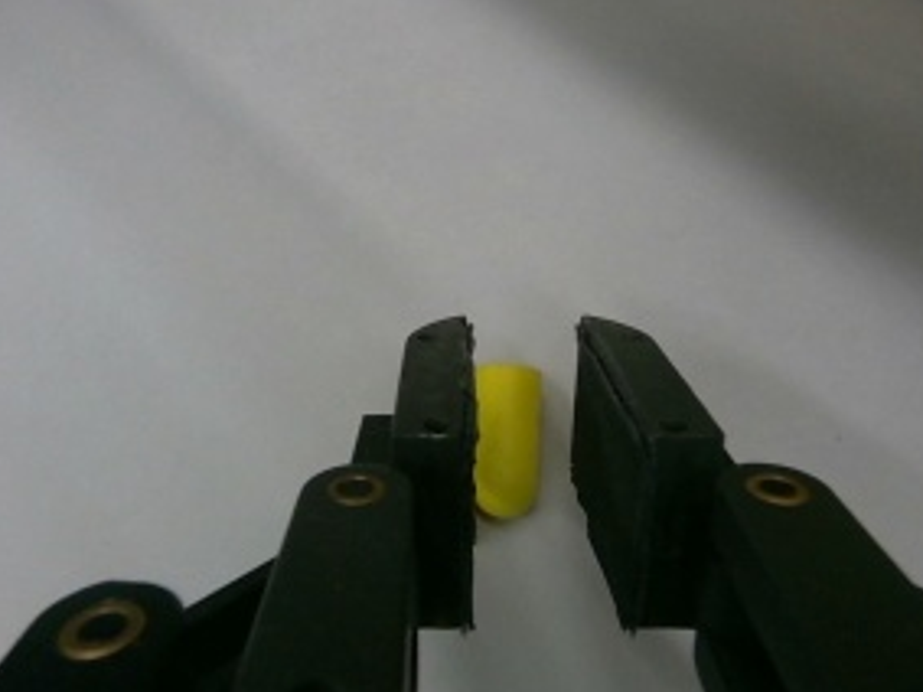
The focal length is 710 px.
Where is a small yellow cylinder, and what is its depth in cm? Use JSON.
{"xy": [507, 439], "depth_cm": 9.8}
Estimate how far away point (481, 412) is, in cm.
10.0
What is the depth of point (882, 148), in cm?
13.6
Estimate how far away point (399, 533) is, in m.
0.063
